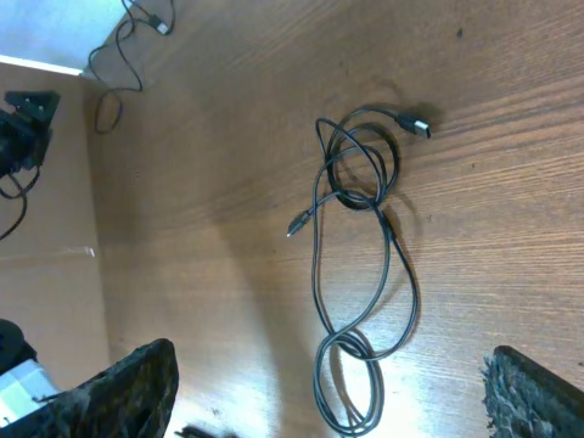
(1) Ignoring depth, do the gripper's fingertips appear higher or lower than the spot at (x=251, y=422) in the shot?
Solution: higher
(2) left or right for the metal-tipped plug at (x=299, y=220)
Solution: left
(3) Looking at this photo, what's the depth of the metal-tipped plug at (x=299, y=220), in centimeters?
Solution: 42.1
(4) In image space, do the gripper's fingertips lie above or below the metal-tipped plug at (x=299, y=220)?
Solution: below
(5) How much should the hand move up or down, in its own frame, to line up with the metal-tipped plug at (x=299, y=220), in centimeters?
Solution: down 10.6
